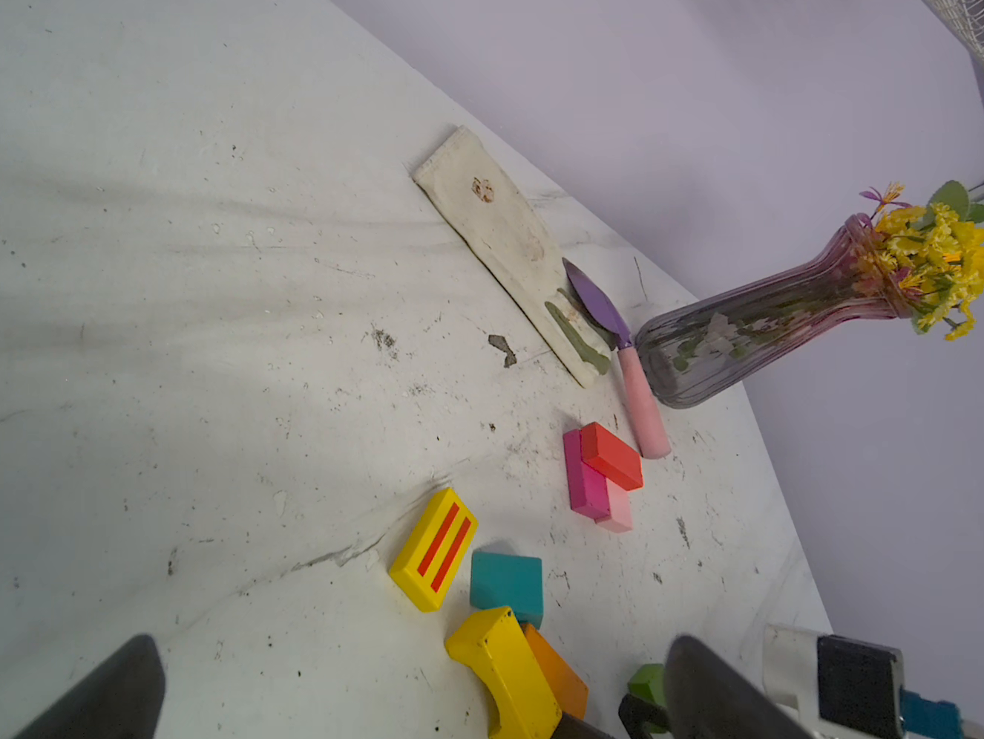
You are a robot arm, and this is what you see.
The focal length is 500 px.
Suppose the picture is shown in a mirror. Does the green block at [646, 682] then appear on the left?
Answer: yes
Would a stick that only spans the distance from the camera to the striped block at [428, 562] be long enough to touch the pink block at [587, 482] from the camera?
Answer: no
Seen from the camera, which direction should I sweep my arm to get from the thick pink handle at [646, 422] over to the striped block at [428, 562]: right or left?
Answer: left
If this photo were mirrored horizontally, which would appear on the right, the striped block at [428, 562] or the pink block at [587, 482]?
Answer: the striped block
If y counts upward from the bottom of the image, does max(y of the striped block at [428, 562], y of the green block at [646, 682]) equal the y of the striped block at [428, 562]?
Answer: yes
